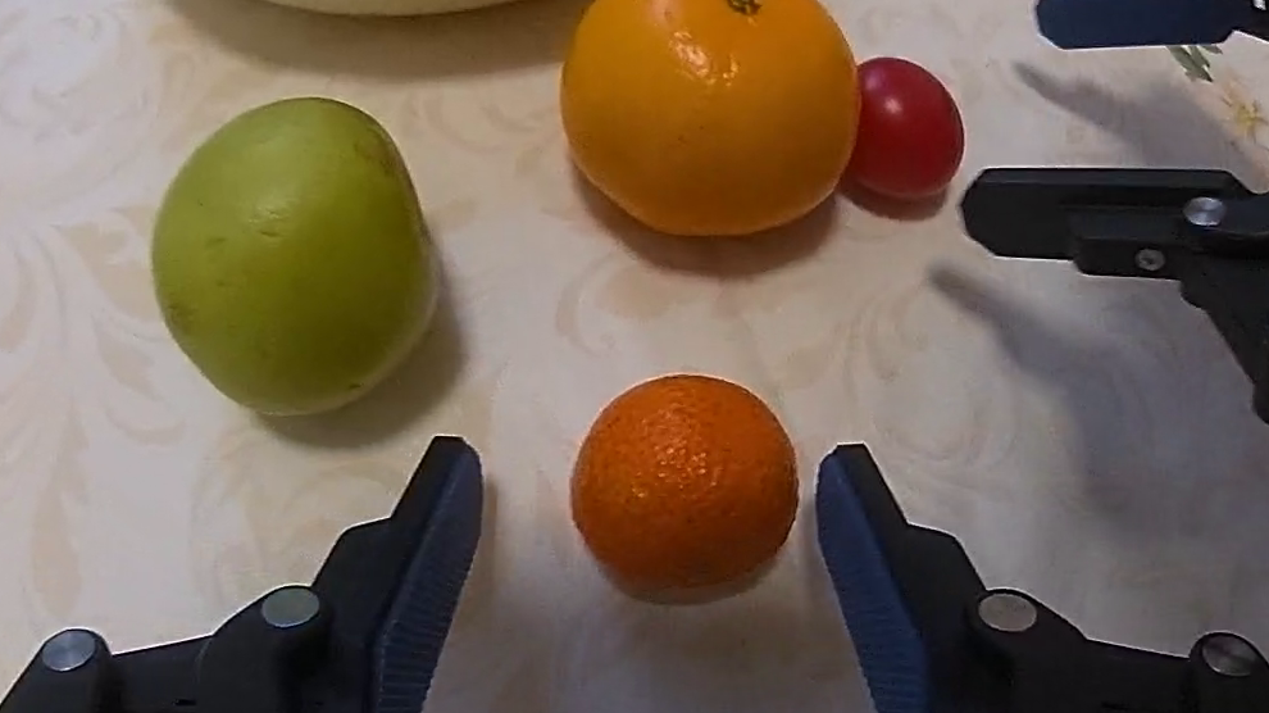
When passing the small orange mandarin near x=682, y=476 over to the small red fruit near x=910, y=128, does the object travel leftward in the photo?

no

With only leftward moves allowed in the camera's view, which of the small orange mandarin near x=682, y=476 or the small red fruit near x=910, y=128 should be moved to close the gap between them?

the small red fruit

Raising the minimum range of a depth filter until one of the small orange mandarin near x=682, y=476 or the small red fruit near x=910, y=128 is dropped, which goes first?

the small orange mandarin

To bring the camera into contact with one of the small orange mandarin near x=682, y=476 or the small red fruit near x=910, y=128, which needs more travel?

the small red fruit

